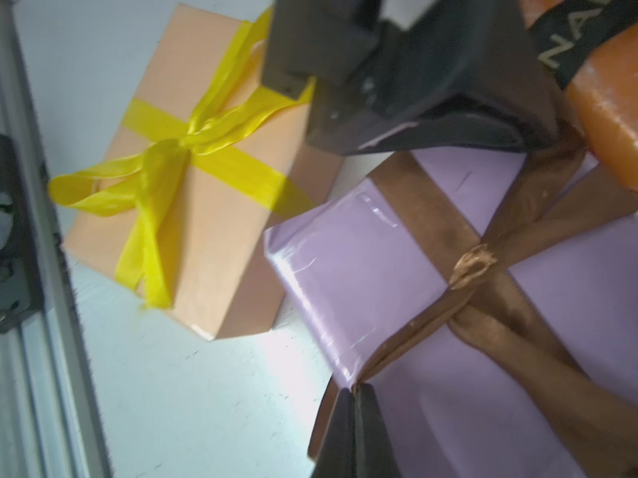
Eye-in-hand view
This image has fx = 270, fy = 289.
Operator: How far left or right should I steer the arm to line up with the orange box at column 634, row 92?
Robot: right: 11.7 cm
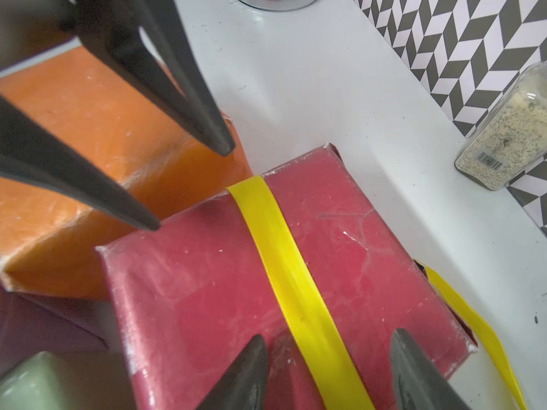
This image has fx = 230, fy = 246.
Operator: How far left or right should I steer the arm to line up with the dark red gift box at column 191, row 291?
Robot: left: 5.4 cm
